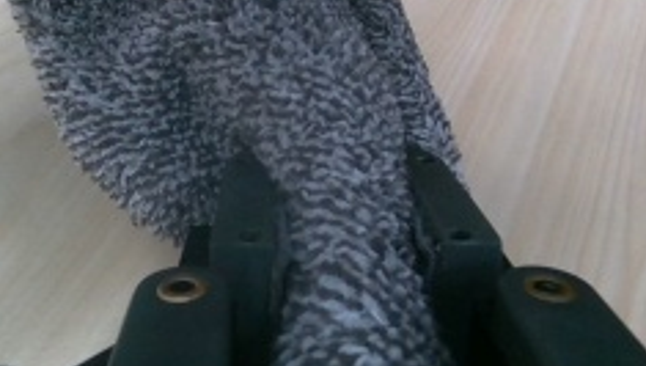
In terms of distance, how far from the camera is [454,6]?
0.768 feet

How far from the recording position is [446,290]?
79 mm

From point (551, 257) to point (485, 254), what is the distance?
118 millimetres

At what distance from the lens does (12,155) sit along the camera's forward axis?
0.503 feet

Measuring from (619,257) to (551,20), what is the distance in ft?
0.337

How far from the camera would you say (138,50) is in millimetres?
108

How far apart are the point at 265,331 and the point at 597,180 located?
163 mm

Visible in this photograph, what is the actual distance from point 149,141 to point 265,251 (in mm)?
45

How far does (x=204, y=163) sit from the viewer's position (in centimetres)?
10.7

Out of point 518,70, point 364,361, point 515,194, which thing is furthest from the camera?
point 518,70

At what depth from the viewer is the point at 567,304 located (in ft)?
0.232

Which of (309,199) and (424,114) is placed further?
(424,114)

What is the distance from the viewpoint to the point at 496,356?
0.244 feet

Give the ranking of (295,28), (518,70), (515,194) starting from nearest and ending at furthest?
(295,28)
(515,194)
(518,70)

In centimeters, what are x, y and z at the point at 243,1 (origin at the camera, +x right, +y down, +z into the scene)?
(-1.4, -3.1, 10.1)

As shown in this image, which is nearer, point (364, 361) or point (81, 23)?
point (364, 361)

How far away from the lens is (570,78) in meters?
0.229

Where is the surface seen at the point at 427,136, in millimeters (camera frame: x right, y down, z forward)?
(18, -8, 107)

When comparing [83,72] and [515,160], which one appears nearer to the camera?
[83,72]

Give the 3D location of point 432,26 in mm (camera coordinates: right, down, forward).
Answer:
(40, -59, 224)

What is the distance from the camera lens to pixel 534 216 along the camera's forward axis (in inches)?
7.52

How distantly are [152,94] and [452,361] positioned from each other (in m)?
0.068

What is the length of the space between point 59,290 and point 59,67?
56mm
